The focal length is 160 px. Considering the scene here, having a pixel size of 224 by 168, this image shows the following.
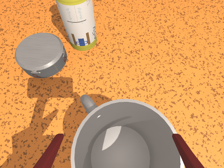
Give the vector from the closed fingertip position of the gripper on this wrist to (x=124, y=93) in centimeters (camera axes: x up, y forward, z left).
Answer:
(2.2, 15.9, -1.9)

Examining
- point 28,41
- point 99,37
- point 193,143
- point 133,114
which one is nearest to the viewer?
point 133,114

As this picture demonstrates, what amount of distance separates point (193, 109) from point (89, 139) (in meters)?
0.18

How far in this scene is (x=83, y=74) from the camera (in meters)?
0.29

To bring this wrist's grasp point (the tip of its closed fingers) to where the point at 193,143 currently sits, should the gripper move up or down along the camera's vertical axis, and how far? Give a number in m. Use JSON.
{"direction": "down", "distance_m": 0.052}

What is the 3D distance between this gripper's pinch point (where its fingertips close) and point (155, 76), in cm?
19.7

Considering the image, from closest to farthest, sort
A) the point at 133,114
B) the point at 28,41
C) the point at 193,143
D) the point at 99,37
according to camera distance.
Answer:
the point at 133,114 < the point at 193,143 < the point at 28,41 < the point at 99,37

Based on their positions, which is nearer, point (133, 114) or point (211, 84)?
point (133, 114)

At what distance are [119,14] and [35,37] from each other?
0.638ft

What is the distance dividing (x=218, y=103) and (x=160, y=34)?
0.581 ft

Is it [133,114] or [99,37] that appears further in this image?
[99,37]

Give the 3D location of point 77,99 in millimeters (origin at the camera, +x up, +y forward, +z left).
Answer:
(-27, 269, 59)

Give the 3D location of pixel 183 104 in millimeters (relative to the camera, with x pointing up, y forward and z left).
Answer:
(-35, 265, -122)

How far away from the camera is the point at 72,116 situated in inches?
10.08

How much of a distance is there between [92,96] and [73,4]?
0.15 m

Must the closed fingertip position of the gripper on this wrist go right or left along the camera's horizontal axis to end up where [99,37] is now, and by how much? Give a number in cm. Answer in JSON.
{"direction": "left", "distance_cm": 3.0}

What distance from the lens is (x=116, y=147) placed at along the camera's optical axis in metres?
0.23

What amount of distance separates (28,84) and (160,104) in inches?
9.37

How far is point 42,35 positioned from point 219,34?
36.6cm

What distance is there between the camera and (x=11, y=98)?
0.27 meters

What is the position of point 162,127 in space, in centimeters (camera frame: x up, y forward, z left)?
(-4.2, 15.1, -4.9)

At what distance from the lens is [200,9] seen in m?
0.37

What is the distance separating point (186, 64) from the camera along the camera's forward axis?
0.30m

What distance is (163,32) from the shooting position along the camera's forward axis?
0.34 m

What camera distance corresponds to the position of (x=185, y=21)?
354 mm

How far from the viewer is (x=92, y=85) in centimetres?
28.1

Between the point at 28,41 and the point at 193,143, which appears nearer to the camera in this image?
the point at 193,143
